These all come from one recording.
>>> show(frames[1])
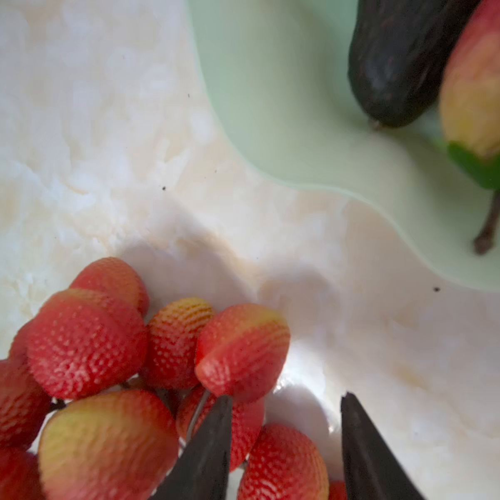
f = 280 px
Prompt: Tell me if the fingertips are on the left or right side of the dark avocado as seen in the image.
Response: left

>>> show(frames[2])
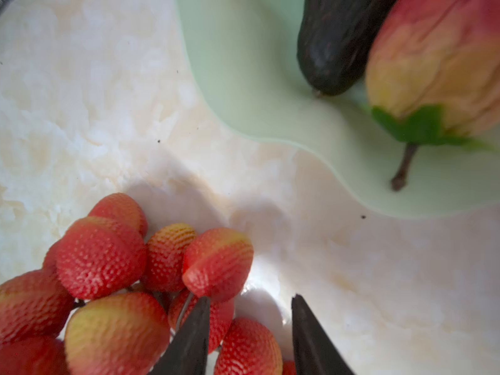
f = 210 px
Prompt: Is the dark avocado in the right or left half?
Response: right

